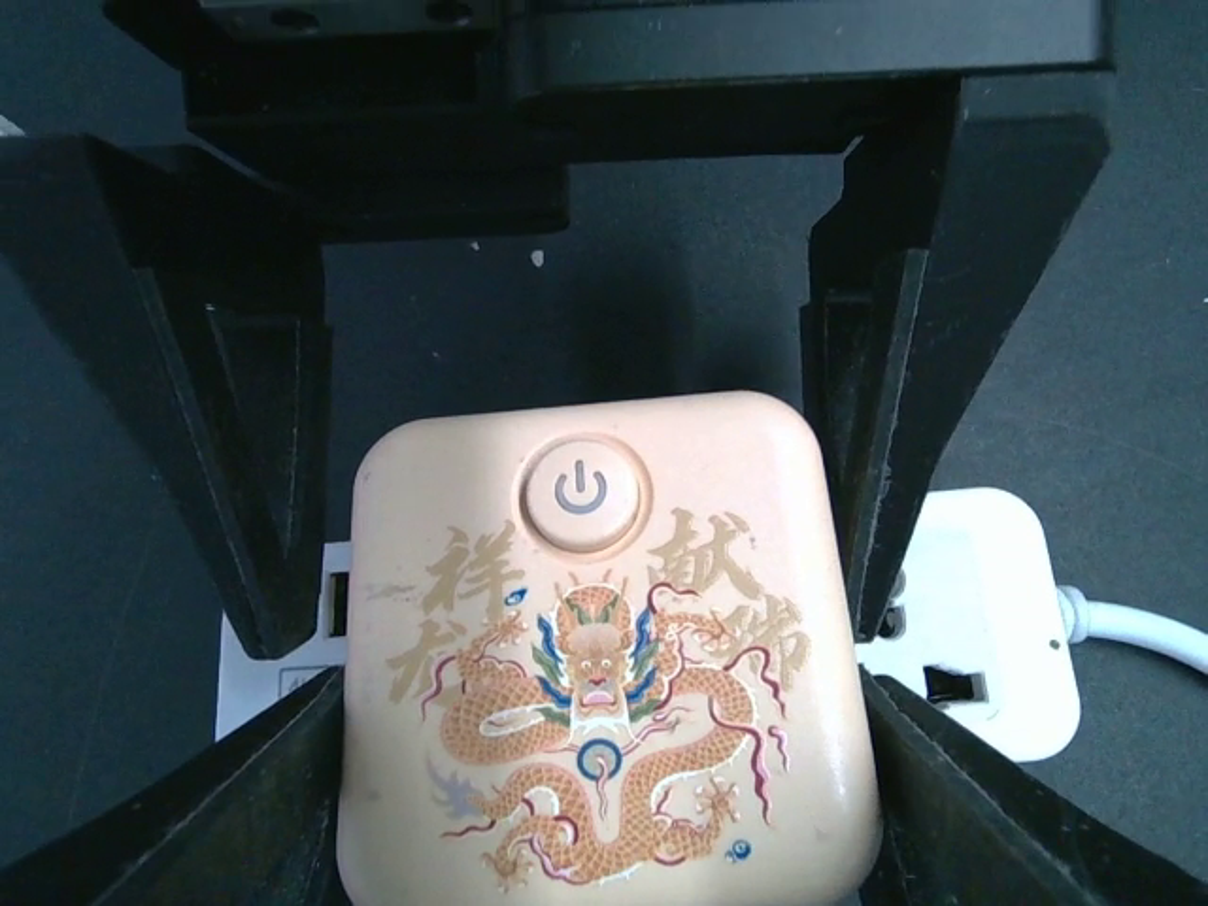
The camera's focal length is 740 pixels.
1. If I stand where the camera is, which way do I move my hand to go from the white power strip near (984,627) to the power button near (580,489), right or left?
left
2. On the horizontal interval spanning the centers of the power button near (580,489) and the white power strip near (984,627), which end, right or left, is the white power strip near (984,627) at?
right
